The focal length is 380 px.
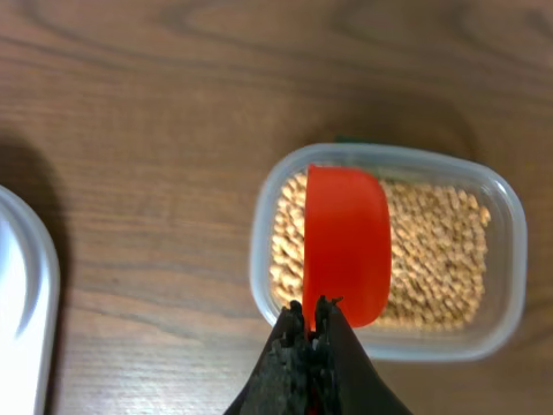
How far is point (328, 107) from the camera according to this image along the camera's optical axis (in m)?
0.29

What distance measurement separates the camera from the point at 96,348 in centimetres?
27.4

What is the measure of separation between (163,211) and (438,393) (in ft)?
0.81

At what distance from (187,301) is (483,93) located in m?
0.29

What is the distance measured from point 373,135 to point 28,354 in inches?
11.21

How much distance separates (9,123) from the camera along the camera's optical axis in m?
0.29

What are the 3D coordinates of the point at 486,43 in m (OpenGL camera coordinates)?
(0.176, 0.137, -0.299)

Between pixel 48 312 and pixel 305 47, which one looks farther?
pixel 305 47

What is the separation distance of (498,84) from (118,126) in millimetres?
305

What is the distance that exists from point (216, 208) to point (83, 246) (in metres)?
0.10

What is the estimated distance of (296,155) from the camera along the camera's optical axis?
0.707ft

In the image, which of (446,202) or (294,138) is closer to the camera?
(446,202)

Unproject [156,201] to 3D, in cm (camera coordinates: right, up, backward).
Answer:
(-8.9, 0.5, -28.4)

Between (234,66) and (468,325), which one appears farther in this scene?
(234,66)

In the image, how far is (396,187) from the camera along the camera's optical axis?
0.786 ft

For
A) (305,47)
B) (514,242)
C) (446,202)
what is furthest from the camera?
(305,47)

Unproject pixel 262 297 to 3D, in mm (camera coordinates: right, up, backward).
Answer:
(-8, -50, -208)

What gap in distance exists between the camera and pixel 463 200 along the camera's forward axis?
234 millimetres

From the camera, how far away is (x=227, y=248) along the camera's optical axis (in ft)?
0.92

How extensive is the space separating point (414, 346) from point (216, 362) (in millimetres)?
141

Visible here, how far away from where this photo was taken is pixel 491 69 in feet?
0.97

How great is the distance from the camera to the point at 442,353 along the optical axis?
209 mm

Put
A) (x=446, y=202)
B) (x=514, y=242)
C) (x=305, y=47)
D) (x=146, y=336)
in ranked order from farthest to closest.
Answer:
(x=305, y=47)
(x=146, y=336)
(x=446, y=202)
(x=514, y=242)
